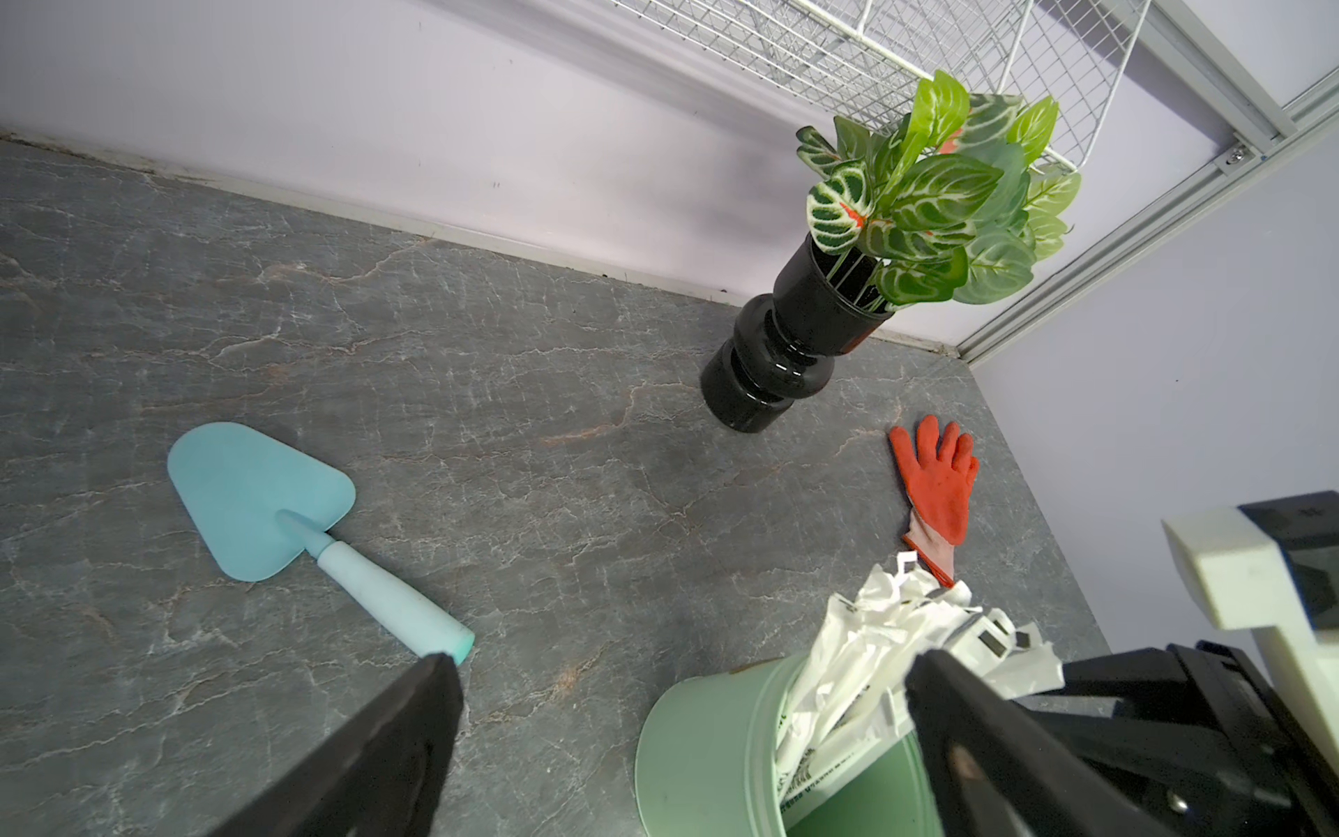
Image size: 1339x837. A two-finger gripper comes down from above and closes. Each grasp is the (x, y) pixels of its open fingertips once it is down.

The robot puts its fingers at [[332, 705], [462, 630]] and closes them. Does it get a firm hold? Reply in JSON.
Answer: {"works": false, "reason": "off_balance"}

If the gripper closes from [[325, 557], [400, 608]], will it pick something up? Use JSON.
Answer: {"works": false, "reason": "too_narrow"}

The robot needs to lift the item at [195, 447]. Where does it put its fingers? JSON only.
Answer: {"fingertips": [[303, 611], [395, 538]]}

